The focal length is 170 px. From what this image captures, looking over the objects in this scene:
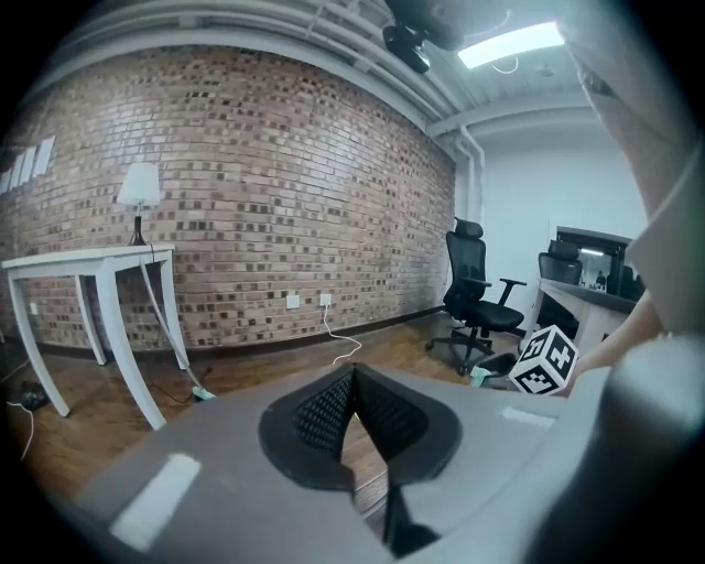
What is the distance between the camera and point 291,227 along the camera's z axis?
1.027 m

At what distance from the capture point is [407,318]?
6.212 feet

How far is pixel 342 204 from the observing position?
118.5 centimetres

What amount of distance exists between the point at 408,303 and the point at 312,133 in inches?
72.96

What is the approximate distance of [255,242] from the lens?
0.924 meters

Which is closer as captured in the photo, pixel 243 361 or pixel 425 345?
pixel 243 361

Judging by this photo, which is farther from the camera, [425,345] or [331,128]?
[425,345]

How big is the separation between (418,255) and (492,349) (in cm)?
126.4

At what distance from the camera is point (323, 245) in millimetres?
1173

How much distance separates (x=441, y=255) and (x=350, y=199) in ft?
5.023

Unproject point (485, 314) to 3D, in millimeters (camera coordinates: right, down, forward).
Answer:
(882, 212, 894)

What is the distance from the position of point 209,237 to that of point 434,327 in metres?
2.170

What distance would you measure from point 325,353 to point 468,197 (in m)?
2.425

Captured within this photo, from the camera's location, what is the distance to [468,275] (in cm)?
121.6

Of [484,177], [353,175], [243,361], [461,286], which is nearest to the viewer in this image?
[243,361]

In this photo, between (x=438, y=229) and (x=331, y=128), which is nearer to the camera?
(x=331, y=128)

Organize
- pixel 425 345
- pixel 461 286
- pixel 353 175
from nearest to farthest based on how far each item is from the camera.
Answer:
pixel 461 286 < pixel 353 175 < pixel 425 345

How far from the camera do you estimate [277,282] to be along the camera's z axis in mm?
1044

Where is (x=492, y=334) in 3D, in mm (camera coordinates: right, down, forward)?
(1772, 648, 1627)

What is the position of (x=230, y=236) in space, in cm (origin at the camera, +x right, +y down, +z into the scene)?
(-69.6, -26.9, 83.9)

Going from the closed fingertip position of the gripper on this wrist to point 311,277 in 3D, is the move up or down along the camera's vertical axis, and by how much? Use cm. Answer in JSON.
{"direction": "up", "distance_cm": 8.9}

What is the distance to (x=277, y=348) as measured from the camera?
1.107 m

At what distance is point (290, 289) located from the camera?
3.615ft

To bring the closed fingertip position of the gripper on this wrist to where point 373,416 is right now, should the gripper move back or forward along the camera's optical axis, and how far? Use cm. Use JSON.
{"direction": "back", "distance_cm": 3.0}

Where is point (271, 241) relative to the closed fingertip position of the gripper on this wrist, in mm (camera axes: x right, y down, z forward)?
(-498, -308, 868)

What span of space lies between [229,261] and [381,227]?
120.8 cm

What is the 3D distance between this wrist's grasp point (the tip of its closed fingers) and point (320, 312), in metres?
1.187
